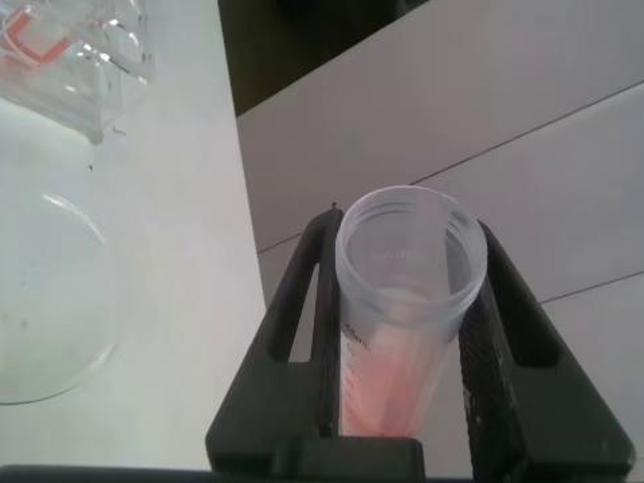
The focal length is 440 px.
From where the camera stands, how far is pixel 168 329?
321mm

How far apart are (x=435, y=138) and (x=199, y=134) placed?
2.712 ft

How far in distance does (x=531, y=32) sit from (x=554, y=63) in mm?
94

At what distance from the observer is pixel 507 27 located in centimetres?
103.8

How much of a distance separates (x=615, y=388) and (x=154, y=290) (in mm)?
793

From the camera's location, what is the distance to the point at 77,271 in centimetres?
28.1

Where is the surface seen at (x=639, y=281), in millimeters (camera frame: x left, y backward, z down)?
(-682, -875, 85)

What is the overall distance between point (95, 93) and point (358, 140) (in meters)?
0.955

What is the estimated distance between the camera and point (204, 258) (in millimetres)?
382

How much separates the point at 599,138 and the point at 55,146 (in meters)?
1.078

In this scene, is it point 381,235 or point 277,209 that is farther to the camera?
point 277,209

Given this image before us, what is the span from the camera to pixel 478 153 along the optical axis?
108.9cm

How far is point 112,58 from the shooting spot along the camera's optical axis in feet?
0.943

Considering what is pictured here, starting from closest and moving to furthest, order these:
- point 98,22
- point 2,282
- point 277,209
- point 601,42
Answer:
point 2,282 < point 98,22 < point 601,42 < point 277,209

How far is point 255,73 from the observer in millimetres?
2433

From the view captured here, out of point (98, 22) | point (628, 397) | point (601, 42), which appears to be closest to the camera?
point (98, 22)

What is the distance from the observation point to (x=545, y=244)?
3.242ft

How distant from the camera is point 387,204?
0.377ft

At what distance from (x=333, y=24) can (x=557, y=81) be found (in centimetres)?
263.7

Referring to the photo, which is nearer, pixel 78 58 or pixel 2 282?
pixel 2 282

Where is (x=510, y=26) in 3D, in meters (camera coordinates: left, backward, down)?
(-0.464, -1.035, -0.530)

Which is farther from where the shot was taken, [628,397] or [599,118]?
[599,118]

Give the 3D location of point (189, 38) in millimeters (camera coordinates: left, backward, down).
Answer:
(145, -496, -225)
